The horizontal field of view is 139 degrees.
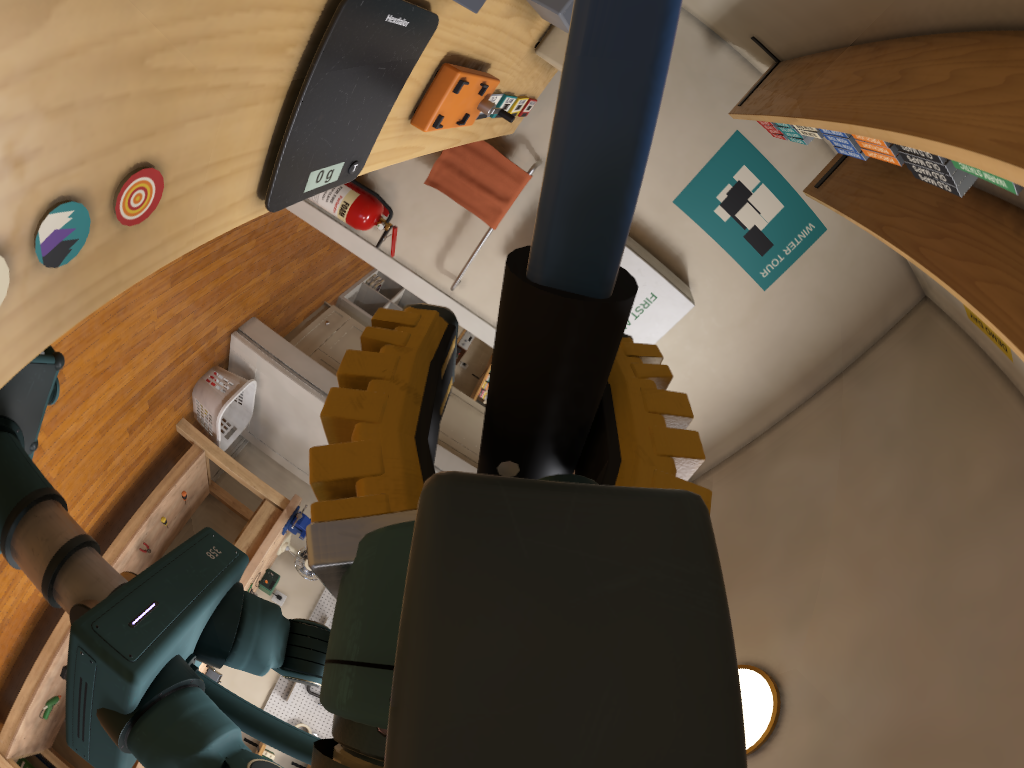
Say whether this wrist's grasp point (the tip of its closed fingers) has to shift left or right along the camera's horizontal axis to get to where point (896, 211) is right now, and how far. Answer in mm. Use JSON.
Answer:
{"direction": "right", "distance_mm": 795}

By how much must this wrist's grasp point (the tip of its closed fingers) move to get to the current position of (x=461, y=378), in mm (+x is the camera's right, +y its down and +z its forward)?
(-545, -57, 4386)

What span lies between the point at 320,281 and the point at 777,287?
2.94 meters

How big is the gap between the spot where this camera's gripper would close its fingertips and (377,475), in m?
0.06

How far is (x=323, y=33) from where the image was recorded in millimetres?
223

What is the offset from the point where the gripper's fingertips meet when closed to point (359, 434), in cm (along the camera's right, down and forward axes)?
(-3.4, 1.3, -4.3)

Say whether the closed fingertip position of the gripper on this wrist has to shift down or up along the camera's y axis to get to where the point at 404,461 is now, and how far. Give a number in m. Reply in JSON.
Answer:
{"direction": "down", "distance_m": 0.018}

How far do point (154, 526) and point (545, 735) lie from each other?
2.60 metres

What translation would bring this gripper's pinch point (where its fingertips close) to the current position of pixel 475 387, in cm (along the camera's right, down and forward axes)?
(-39.3, 4.0, 438.4)

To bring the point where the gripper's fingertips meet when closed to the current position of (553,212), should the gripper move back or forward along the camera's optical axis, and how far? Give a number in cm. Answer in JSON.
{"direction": "back", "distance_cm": 5.9}

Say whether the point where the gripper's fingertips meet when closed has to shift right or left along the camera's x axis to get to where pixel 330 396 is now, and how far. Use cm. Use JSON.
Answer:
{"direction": "left", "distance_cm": 4.3}

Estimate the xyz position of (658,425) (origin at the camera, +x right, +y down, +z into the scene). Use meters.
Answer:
(0.037, 0.010, 0.102)

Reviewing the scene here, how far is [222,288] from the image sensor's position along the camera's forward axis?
167.4 cm

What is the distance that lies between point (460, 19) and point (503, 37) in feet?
0.63

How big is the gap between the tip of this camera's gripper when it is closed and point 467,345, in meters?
4.27

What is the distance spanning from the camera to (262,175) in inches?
11.62

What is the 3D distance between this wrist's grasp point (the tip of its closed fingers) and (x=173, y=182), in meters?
0.28

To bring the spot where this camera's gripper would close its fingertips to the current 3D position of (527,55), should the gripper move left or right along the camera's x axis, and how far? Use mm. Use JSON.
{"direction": "right", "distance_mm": 31}

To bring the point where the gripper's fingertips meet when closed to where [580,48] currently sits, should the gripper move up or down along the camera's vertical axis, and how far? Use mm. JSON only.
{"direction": "up", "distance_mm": 53}

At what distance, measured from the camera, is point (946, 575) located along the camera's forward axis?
0.60m
